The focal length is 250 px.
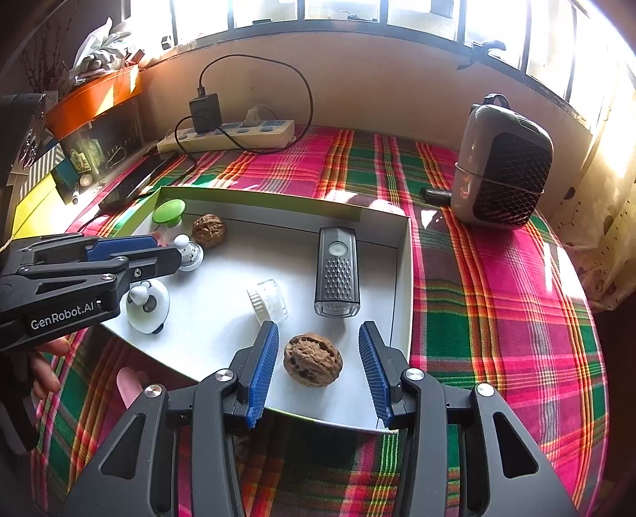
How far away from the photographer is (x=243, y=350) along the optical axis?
0.094 meters

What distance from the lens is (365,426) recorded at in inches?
4.43

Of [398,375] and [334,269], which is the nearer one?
[398,375]

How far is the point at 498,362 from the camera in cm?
13.1

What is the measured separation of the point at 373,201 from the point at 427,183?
0.103 m

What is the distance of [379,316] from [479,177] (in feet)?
0.524

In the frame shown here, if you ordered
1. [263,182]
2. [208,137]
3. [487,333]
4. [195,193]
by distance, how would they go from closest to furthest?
[487,333] → [195,193] → [263,182] → [208,137]

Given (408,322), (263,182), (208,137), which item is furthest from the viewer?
(208,137)

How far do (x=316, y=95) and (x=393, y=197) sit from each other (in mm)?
272

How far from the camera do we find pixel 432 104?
326mm

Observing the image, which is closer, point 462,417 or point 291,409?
point 462,417

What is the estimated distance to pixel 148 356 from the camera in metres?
0.105

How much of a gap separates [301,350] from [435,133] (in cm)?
44.6

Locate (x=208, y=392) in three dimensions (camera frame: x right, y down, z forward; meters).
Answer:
(-0.035, 0.041, 0.067)

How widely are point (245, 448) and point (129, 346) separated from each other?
0.370ft

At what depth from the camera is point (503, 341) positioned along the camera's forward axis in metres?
0.142

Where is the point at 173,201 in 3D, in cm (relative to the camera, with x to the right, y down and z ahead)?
(-13.1, -6.0, 19.3)

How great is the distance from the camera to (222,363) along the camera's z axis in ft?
0.445

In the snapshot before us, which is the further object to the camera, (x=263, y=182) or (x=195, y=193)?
(x=263, y=182)

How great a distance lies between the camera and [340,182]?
0.887ft

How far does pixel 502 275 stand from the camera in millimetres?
183

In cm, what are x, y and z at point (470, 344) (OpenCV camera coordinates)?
(11.0, 5.5, 14.3)

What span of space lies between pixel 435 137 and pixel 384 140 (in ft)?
0.350
